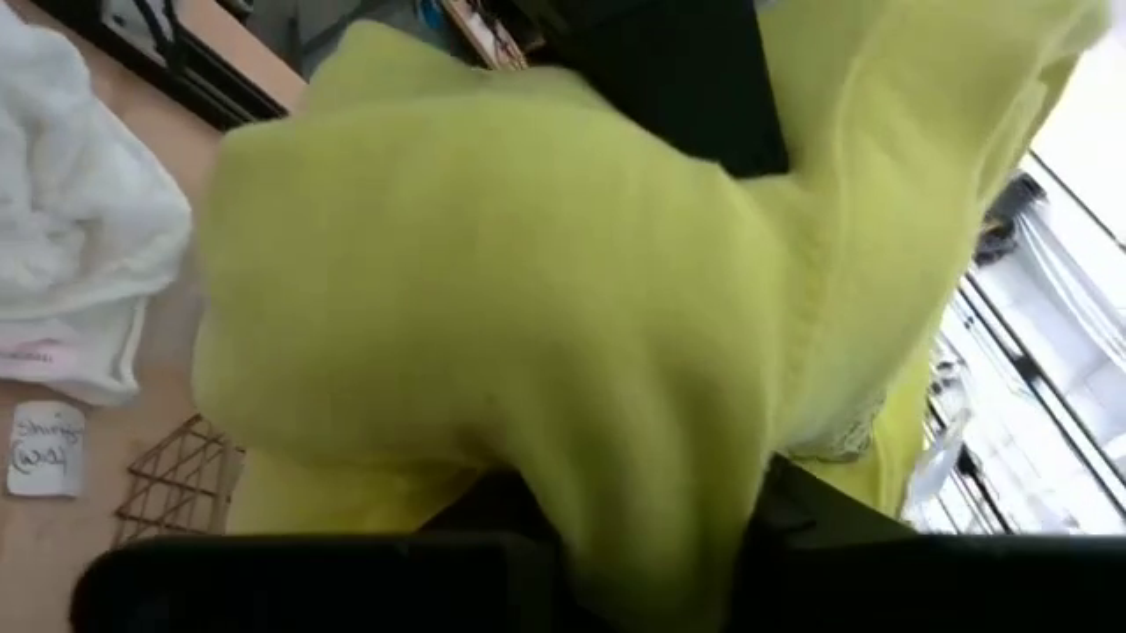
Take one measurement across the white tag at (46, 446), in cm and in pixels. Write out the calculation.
Actual size ≈ 5.0 cm
Opposite edges: (46, 401), (46, 496)
Size in the image = 496 − 401 = 95 px
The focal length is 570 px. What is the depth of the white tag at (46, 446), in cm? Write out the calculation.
Distance from the camera = focal length × actual size / size in the image = 570 × 5.0 / 95 = 30.0 cm
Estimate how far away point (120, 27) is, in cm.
43.8
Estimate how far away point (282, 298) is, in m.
0.065
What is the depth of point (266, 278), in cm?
6.5
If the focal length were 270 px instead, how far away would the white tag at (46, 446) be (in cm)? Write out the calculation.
Distance from the camera = focal length × actual size / size in the image = 270 × 5.0 / 95 = 14.2 cm
